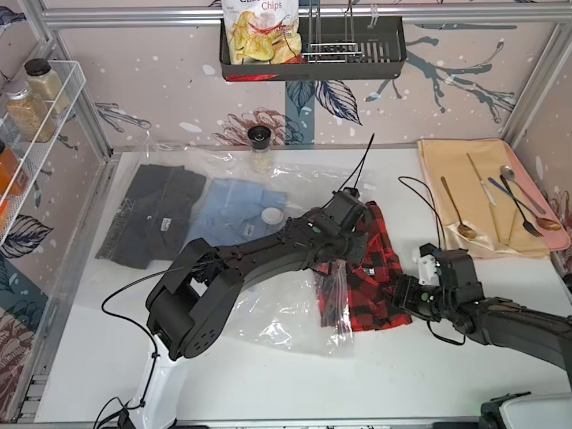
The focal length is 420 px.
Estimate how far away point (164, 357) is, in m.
0.548
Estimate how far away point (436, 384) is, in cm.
82.7
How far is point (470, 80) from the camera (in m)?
1.152
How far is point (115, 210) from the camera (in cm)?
108.5
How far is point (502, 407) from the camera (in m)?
0.643
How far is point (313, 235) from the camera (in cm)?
69.8
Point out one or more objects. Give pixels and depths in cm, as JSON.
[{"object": "dark grey pinstripe shirt", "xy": [152, 220], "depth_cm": 103.2}, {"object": "black spoon", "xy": [532, 229], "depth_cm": 104.2}, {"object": "spice jar black lid", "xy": [44, 82], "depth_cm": 82.1}, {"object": "silver spoon", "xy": [507, 173], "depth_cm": 115.4}, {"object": "spice jar silver lid", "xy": [30, 120], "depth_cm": 77.5}, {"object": "gold chopstick", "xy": [488, 191], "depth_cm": 112.3}]
